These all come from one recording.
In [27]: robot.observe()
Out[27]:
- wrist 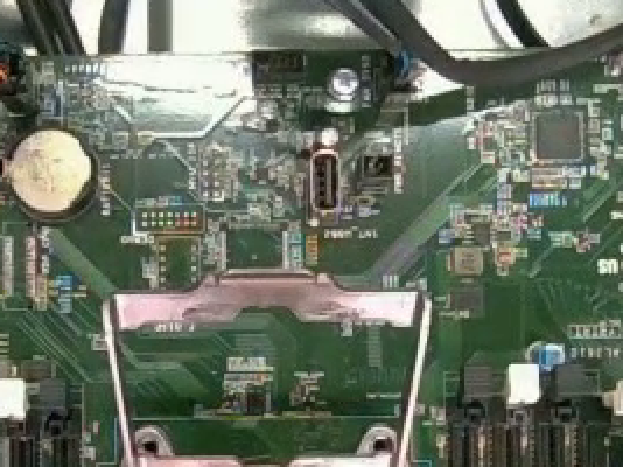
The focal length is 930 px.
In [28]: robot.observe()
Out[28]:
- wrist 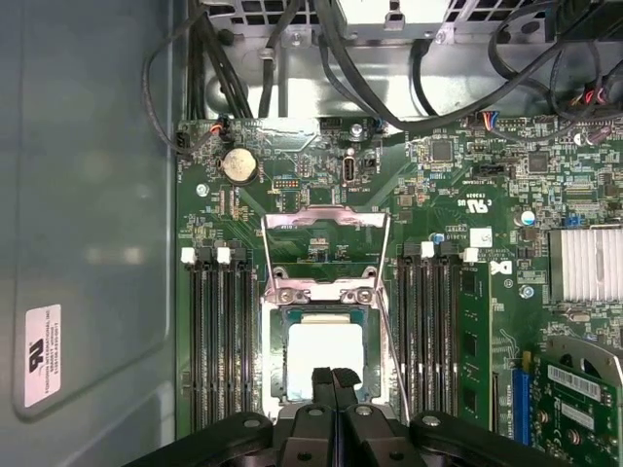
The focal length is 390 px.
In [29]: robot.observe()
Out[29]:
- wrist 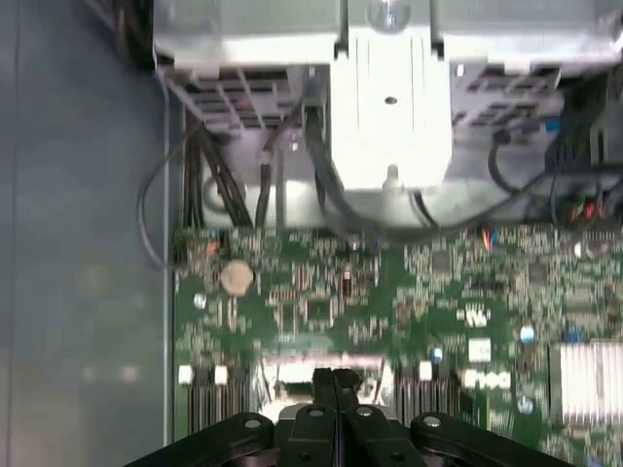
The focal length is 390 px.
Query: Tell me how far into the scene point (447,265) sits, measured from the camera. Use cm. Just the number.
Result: 23
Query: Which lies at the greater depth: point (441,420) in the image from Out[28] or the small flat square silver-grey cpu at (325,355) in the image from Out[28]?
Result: small flat square silver-grey cpu at (325,355) in the image from Out[28]
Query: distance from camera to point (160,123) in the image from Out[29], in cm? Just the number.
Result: 22
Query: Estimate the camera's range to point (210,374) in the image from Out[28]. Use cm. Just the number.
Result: 23
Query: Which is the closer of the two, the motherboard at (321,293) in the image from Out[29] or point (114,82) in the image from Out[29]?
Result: point (114,82) in the image from Out[29]
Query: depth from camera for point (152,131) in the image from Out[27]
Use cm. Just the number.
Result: 23
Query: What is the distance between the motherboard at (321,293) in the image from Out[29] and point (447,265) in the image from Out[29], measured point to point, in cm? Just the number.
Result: 8
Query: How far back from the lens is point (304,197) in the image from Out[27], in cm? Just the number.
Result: 23
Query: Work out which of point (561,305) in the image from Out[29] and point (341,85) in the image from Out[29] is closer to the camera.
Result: point (341,85) in the image from Out[29]
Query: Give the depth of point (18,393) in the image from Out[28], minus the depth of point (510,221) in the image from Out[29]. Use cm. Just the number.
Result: -12
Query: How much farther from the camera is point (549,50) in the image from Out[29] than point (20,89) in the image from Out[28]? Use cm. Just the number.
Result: 4
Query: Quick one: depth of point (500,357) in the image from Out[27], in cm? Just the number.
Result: 23
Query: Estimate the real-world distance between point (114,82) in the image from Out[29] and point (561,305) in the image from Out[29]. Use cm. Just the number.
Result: 27
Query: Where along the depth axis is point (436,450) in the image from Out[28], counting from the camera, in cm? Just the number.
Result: 10
